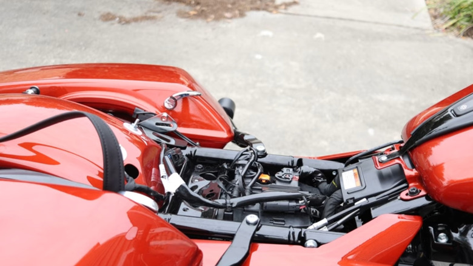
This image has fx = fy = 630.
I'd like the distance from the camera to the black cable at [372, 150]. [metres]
1.42m, roughly.
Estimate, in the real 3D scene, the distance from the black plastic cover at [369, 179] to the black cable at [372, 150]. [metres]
Looks like 0.14m.
